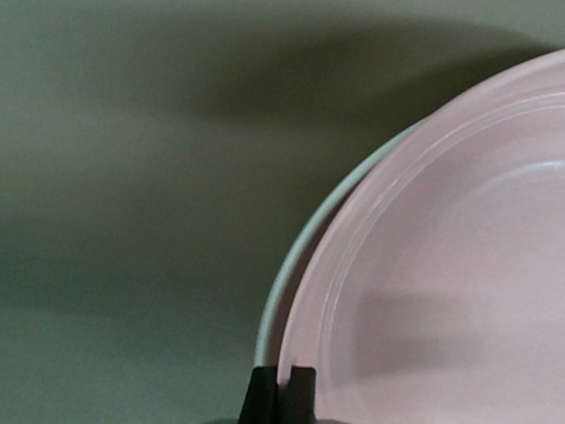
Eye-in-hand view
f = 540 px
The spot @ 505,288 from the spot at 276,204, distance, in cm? 8.7 cm
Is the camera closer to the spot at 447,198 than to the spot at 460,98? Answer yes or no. No
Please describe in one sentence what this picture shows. The picture shows part of a pink plate resting over another pale, greenish-rimmed dish on a plain grey-green surface, with the dark tips of a gripper at the plate's edge.
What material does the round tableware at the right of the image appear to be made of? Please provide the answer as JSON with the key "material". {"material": "glazed ceramic"}
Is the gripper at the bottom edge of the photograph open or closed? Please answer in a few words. Nearly closed.
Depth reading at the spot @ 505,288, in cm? 18.4 cm
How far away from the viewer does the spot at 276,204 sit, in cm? 19.8 cm
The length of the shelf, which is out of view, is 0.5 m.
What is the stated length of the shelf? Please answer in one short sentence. The stated length of the shelf is 0.5 m.
